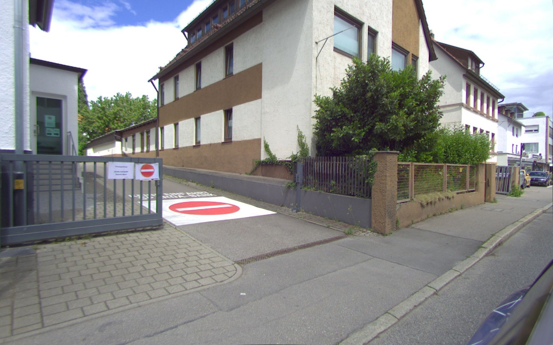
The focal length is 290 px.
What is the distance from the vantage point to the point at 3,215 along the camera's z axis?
4289 millimetres

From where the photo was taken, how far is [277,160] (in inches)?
406

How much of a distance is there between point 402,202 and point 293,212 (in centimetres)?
281

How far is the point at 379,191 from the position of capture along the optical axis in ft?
20.8

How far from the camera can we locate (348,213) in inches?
275

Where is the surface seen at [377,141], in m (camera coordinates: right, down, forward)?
(3.03, -0.78, 8.25)

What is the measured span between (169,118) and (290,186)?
40.9 ft

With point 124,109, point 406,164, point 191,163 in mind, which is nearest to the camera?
point 406,164

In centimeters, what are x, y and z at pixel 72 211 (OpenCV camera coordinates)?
(-472, 96, 673)

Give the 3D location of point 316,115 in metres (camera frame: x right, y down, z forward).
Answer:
(1.27, -1.50, 8.28)

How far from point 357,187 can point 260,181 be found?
12.1 feet

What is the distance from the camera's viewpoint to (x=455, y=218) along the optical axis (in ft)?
24.6

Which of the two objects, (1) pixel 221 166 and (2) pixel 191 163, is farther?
(2) pixel 191 163

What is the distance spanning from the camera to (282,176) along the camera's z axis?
33.6 feet

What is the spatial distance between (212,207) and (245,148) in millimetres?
4232

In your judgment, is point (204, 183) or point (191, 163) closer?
point (204, 183)

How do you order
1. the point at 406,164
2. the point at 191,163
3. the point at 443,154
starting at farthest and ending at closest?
the point at 191,163 → the point at 443,154 → the point at 406,164

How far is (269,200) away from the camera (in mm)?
9381

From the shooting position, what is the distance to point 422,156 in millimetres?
10000

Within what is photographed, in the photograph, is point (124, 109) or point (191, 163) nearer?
point (191, 163)

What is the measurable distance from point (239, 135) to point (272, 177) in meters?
3.00

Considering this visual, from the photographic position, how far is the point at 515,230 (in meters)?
6.76

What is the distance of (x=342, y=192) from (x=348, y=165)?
28.3 inches
